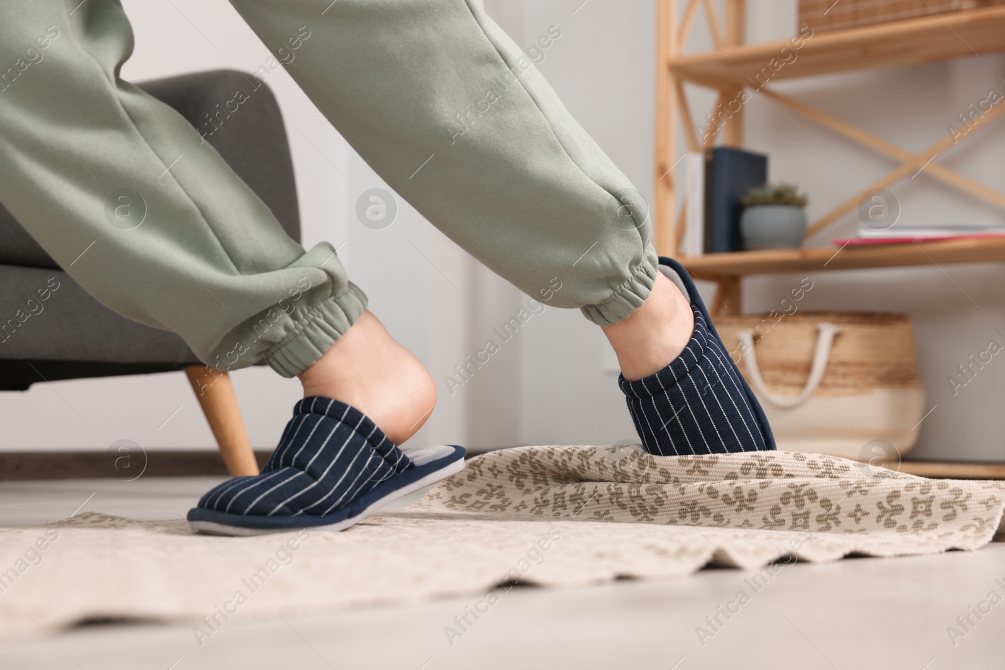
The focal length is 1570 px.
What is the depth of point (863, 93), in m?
2.927
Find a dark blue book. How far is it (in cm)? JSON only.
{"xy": [728, 194], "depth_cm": 280.3}
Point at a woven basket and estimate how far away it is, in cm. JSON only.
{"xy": [830, 378], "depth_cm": 259.3}
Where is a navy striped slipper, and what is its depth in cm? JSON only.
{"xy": [323, 475], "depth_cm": 138.7}
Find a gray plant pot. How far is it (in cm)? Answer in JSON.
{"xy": [772, 227], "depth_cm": 275.2}
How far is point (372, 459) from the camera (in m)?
1.422
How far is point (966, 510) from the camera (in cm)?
141.1
